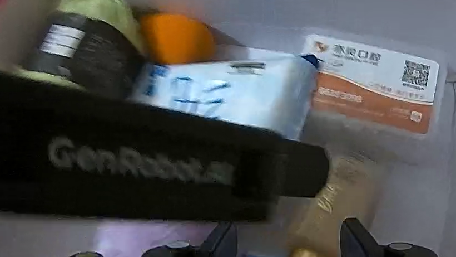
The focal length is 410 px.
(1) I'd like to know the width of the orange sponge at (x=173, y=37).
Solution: 1.8 inches.
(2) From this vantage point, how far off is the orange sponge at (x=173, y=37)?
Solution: 9.7 inches.
